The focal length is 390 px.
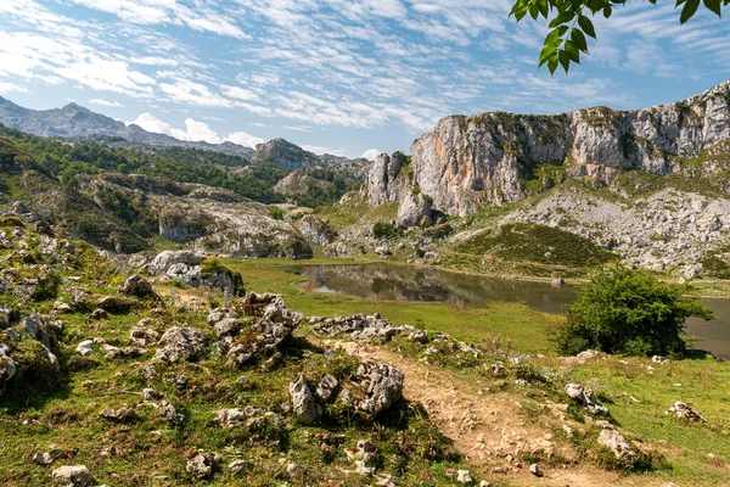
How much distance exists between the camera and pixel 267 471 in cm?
917

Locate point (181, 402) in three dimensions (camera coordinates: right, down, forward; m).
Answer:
(-5.30, 4.60, 11.16)

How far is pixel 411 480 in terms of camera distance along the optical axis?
32.8 feet

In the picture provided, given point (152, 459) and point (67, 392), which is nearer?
point (152, 459)

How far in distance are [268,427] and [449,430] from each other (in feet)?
20.3

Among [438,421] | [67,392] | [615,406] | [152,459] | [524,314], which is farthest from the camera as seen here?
[524,314]

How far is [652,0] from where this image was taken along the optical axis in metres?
4.29

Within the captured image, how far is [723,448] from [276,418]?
16351 millimetres

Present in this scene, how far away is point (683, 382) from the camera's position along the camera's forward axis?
23609mm

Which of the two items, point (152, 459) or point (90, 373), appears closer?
point (152, 459)

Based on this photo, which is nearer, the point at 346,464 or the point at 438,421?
the point at 346,464

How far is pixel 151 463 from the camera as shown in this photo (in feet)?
28.7

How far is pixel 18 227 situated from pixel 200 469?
120ft

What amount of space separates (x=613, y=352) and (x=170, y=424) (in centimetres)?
3567

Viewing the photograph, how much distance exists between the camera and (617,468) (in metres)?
11.6

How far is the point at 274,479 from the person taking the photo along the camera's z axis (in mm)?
9008

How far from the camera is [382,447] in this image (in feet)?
36.2

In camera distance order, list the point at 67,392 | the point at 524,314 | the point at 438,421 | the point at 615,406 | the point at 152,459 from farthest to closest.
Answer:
the point at 524,314, the point at 615,406, the point at 438,421, the point at 67,392, the point at 152,459

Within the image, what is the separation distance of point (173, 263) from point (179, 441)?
39.0 metres

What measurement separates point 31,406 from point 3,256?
18.6 metres

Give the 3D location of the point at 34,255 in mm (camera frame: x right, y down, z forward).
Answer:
(-20835, 729, 24312)

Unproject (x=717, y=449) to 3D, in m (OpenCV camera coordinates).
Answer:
(12.91, 7.56, 14.13)

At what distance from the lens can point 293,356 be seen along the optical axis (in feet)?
50.7
